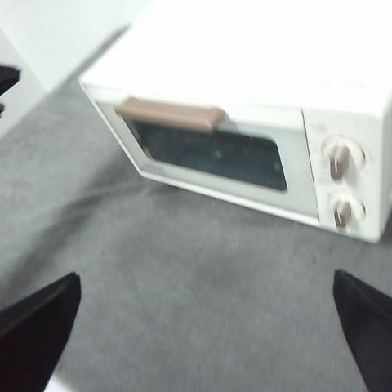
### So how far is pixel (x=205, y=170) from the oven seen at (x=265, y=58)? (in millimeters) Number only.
183

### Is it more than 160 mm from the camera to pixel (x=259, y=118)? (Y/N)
Y

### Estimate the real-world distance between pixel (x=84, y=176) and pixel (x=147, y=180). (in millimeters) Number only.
139

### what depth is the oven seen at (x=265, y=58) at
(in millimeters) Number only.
363

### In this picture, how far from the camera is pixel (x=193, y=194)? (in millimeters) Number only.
566

